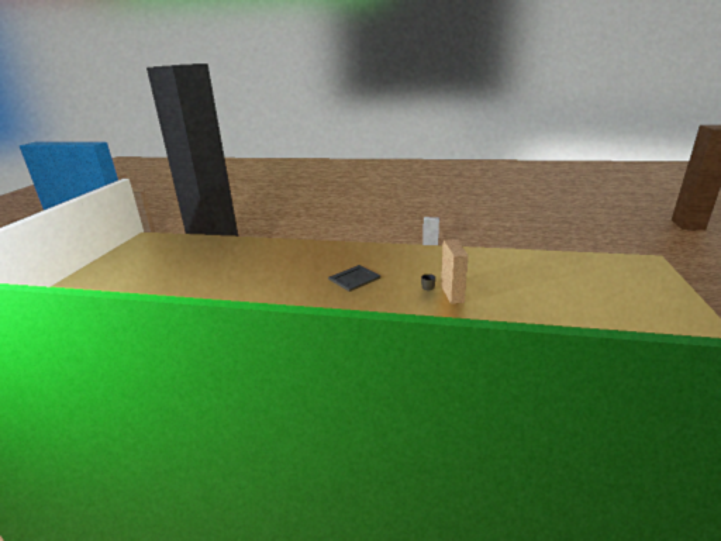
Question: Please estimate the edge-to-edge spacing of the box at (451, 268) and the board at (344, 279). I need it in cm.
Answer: ~16.3 cm.

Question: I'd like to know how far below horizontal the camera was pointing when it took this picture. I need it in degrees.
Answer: ~27 degrees.

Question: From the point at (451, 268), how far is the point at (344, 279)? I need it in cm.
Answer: ~30.0 cm.

